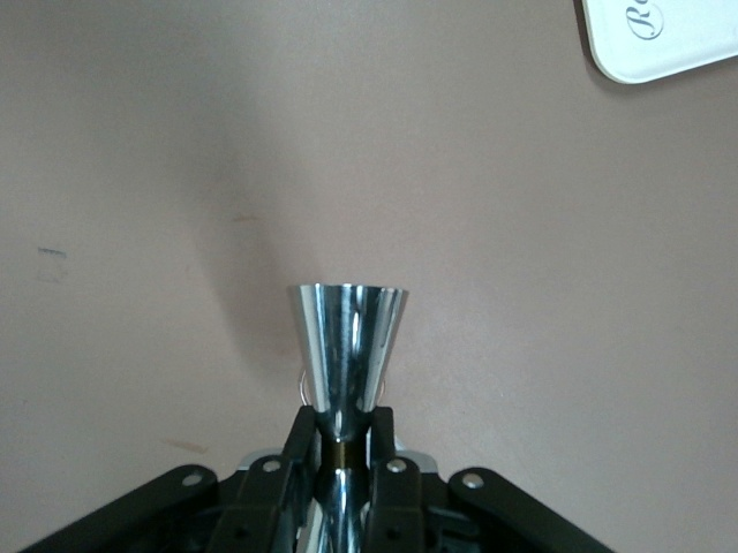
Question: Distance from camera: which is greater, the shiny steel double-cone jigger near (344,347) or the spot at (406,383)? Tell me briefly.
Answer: The farther one is the spot at (406,383).

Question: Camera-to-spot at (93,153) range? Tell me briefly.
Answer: It's roughly 31.6 centimeters from the lens.

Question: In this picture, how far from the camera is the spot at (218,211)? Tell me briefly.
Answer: Close to 32.9 centimeters.

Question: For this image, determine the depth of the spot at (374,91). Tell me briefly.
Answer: Estimated at 32.4 centimeters.

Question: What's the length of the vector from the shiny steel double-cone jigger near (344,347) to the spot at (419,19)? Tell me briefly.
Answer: Close to 27.7 centimeters.

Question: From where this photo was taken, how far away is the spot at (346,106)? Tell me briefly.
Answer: Close to 32.4 centimeters.

